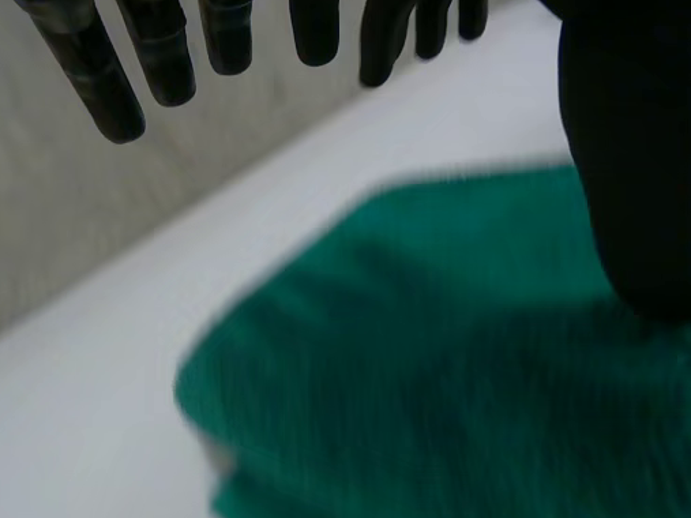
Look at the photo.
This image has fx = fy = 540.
Operator: Need the farther of point (132, 494) and point (186, 273) from the camera.
A) point (132, 494)
B) point (186, 273)
Robot: B) point (186, 273)
Operator: Need the farther of point (18, 32) and point (289, 37) from the camera.
A) point (18, 32)
B) point (289, 37)
Robot: B) point (289, 37)
Operator: Say how far point (23, 168) is from point (94, 176).
A) 4.5 cm
B) 7.5 cm
Robot: B) 7.5 cm
Operator: How far does the camera sit from point (56, 276)?
A) 207.3 cm
B) 62.4 cm
C) 34.2 cm
D) 113.7 cm
Robot: B) 62.4 cm
Operator: How far away from the viewer does point (23, 168) sit?
A) 58.8 cm
B) 110.5 cm
Robot: A) 58.8 cm
